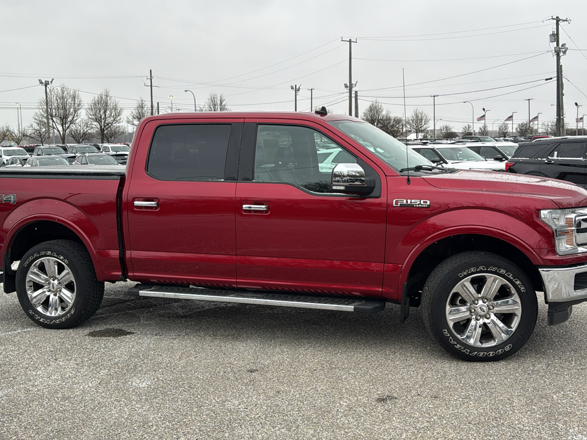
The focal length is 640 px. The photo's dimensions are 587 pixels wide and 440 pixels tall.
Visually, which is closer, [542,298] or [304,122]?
[304,122]

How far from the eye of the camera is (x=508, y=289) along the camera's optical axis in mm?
4638

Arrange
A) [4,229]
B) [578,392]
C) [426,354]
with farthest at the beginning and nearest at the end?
[4,229], [426,354], [578,392]

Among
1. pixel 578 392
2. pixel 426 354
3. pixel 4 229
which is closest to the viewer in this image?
pixel 578 392

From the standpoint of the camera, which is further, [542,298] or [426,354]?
[542,298]

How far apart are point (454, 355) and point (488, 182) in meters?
1.31

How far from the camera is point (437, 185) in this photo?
15.6 feet

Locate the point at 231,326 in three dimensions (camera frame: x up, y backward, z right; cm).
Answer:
(-97, -575, -56)

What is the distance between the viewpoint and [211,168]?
5290 millimetres

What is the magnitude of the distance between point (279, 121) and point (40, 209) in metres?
2.30

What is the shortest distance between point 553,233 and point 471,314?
2.69ft

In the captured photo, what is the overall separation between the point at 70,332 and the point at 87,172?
1440 mm

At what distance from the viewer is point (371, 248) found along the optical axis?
4827 millimetres

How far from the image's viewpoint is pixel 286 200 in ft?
16.3

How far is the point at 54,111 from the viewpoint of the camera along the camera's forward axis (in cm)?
7135

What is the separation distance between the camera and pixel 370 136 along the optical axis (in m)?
5.42

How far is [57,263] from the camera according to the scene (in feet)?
18.6

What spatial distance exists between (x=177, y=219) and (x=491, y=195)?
2.49 metres

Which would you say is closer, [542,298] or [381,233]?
[381,233]

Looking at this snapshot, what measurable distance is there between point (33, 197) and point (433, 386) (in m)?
3.81

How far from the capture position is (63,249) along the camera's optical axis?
5.62 metres

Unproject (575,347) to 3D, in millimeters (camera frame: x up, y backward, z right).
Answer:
(-1003, -5004, 2217)

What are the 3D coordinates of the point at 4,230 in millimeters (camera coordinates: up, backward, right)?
(-91, -5781, -2624)
